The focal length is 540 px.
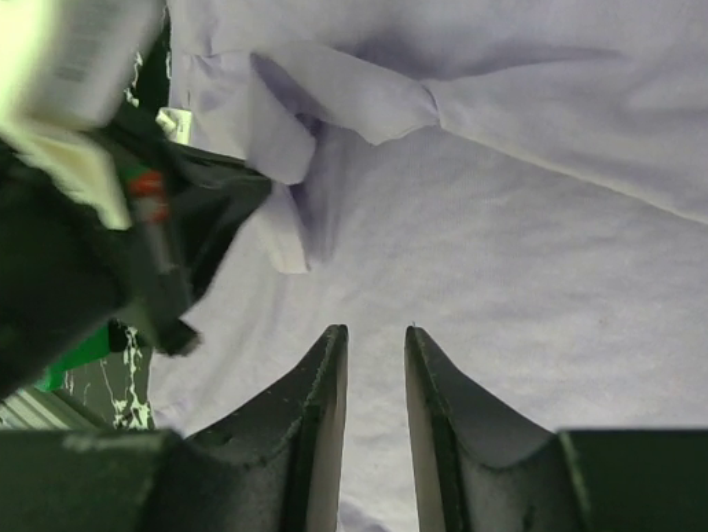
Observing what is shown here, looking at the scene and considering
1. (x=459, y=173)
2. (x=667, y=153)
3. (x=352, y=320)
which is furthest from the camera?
(x=352, y=320)

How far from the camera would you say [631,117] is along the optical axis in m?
0.215

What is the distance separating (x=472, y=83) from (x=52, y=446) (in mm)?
247

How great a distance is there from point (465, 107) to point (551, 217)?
0.064 m

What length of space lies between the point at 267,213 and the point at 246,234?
0.205ft

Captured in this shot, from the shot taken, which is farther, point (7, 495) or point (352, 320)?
point (352, 320)

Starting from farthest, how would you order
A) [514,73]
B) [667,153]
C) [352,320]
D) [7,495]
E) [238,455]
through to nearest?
[352,320]
[514,73]
[667,153]
[238,455]
[7,495]

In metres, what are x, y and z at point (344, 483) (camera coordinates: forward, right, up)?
(0.345, -0.006, -0.140)

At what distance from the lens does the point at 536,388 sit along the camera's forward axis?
0.256 metres

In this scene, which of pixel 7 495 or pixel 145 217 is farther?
pixel 145 217

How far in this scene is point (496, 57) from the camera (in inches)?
9.67

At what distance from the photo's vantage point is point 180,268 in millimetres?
199

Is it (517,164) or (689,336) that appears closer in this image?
(689,336)

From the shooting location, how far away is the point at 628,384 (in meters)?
0.229

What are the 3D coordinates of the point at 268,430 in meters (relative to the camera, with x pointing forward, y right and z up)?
(0.080, -0.013, -0.024)

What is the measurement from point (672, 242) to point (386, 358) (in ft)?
0.525

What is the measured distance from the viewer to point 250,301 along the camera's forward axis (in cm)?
37.2

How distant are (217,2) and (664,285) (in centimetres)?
31.0

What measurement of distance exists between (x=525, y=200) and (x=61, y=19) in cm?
19.3

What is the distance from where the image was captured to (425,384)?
108mm

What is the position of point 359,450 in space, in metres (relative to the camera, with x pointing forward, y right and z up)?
(0.333, 0.004, -0.114)

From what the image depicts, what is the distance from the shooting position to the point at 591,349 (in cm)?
23.7

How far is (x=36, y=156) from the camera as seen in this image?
0.476 ft
